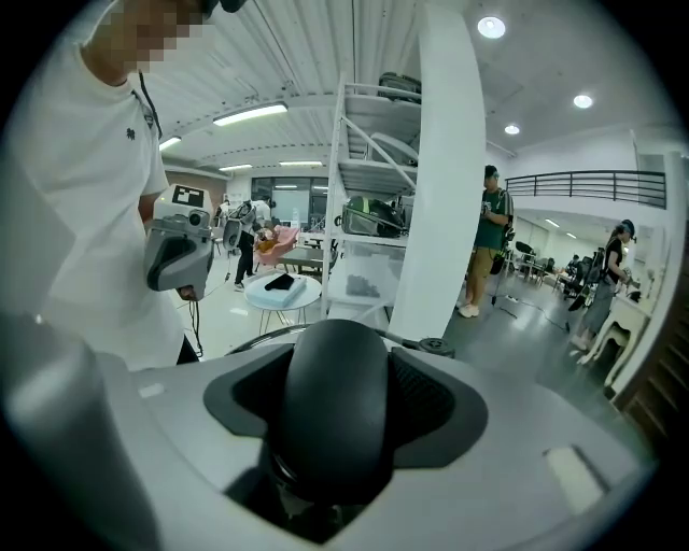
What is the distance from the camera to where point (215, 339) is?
4.185ft

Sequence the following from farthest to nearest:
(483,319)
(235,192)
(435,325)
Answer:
(235,192) → (483,319) → (435,325)

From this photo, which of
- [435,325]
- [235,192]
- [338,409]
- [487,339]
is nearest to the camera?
[338,409]

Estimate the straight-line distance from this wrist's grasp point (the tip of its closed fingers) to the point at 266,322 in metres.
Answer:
1.82

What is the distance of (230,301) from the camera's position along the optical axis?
1915 mm

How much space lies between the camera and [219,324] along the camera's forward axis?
1.48 m

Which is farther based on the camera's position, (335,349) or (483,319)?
(483,319)

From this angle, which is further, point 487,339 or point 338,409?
point 487,339

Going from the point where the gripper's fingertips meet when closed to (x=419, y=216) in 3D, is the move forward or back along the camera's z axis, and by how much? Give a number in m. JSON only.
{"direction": "forward", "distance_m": 0.612}

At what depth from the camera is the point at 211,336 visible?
1295 mm

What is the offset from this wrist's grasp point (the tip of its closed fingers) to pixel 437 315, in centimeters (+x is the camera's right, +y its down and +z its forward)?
(49.1, 17.9, 65.2)

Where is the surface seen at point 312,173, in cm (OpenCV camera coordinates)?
(-113.3, -355.8, 538.6)

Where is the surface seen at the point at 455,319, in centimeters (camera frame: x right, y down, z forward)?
(130.6, 56.1, 164.0)

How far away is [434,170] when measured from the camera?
1.891 feet

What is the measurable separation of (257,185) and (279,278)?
6.53 metres

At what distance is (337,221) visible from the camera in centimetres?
259.5

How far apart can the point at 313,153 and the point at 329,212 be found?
4495 mm

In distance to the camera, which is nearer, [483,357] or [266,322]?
[483,357]

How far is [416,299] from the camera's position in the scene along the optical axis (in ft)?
2.49

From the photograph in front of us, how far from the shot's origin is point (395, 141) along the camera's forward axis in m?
0.82

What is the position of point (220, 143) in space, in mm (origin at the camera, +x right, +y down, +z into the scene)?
(-3187, -3291, 2934)

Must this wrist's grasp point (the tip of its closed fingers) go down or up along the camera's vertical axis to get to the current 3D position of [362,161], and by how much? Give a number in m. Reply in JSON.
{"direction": "up", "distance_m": 0.651}

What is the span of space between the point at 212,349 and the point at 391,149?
82.63 inches

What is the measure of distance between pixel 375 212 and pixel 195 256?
906mm

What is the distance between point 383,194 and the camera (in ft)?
5.49

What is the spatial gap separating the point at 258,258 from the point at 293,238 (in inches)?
30.10

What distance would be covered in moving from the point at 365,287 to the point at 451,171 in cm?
83.2
